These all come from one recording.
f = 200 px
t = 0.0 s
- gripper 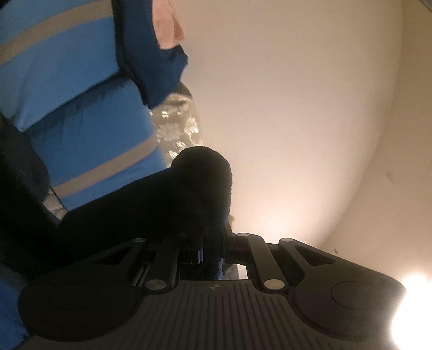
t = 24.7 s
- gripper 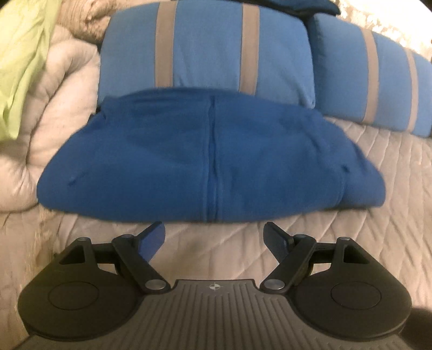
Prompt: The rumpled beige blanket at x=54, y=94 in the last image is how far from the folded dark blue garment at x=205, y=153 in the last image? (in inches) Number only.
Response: 13.2

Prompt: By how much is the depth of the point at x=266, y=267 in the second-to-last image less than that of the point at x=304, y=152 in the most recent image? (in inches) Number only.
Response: 6.8

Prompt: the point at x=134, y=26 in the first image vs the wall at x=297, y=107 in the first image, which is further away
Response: wall at x=297, y=107 in the first image

